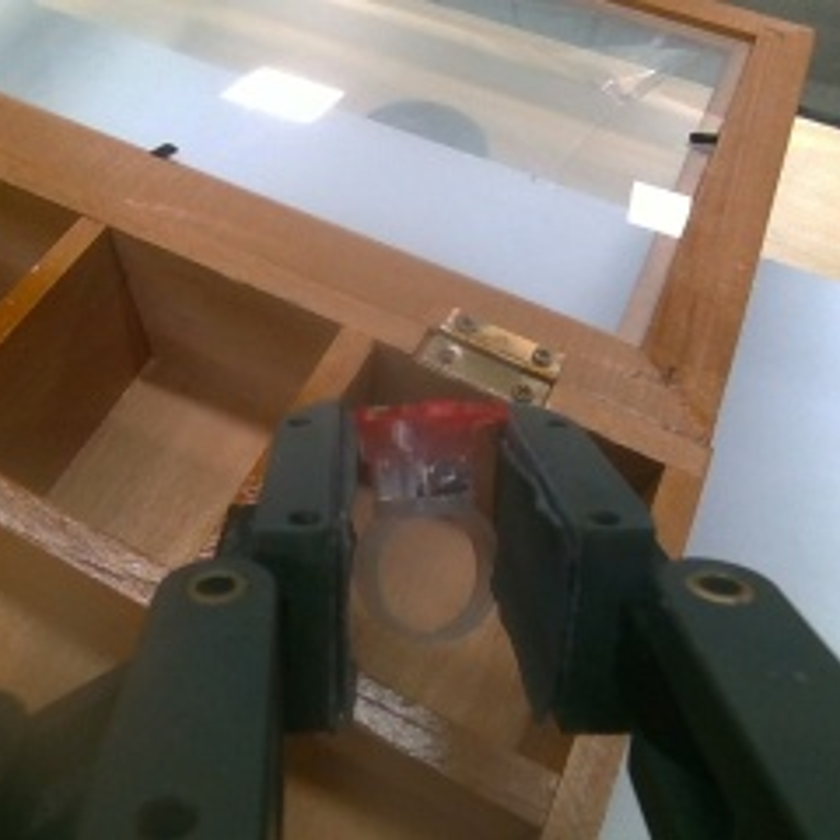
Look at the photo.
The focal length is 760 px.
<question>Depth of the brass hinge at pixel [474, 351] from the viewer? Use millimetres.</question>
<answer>It's 147 mm away.</answer>
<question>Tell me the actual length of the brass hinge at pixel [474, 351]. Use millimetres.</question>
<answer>25 mm end to end.</answer>
